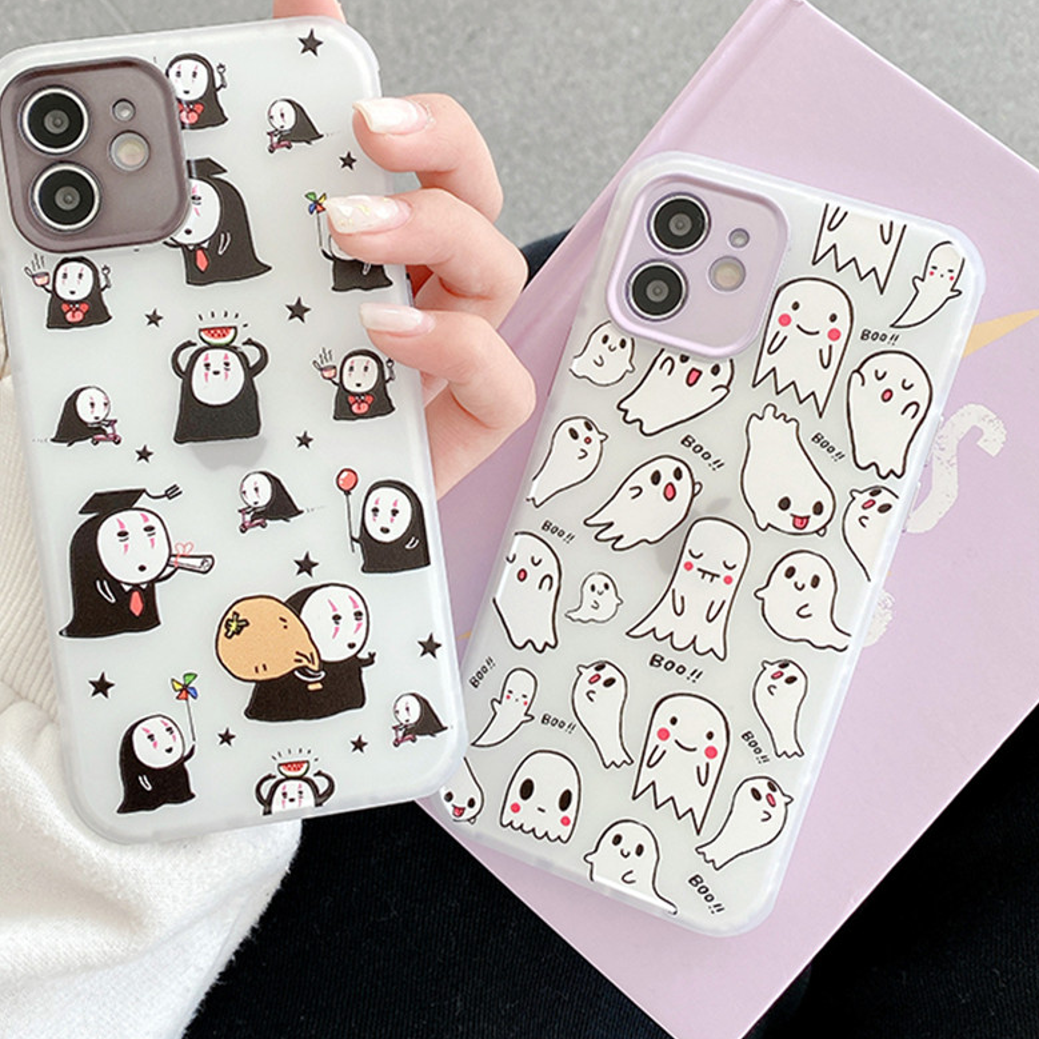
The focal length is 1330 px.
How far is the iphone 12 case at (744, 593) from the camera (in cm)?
27.7
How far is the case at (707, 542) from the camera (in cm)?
27.7
